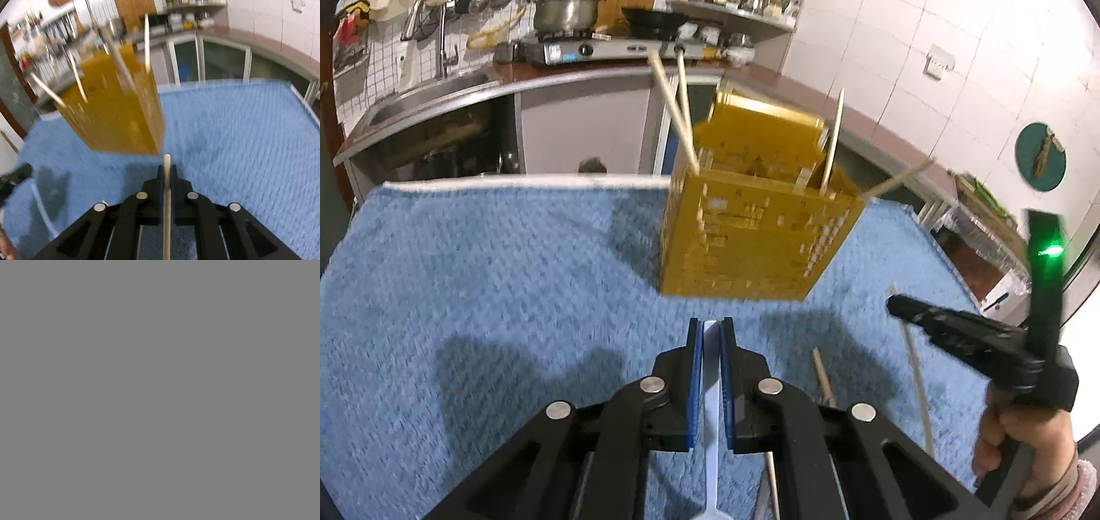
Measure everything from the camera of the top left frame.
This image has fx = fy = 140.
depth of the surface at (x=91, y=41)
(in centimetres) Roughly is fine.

106 centimetres

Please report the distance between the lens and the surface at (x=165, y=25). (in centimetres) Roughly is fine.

91 centimetres

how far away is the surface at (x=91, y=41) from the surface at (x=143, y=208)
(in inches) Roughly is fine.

60 inches

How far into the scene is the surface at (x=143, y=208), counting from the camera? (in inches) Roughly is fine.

3 inches

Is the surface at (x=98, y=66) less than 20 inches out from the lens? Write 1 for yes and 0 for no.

1

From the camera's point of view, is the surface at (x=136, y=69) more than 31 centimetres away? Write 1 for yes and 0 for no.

0

